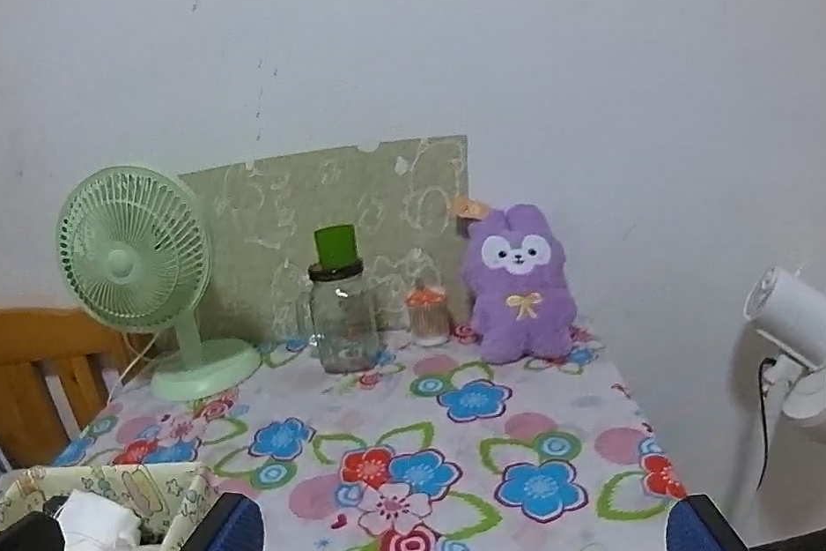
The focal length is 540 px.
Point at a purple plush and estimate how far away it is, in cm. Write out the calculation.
Position in the image: (513, 262)
Endpoints: (473, 292), (564, 276)
Apparent size = √((564 − 473)² + (292 − 276)²) = 92 px
Real size ≈ 12.2 cm
Depth = focal length × real size / apparent size = 540 × 12.2 / 92 = 71.6 cm
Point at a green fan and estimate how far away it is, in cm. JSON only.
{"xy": [132, 238], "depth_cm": 53.5}
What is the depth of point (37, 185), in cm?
69.9
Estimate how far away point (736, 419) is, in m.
0.921
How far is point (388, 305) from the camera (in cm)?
82.1
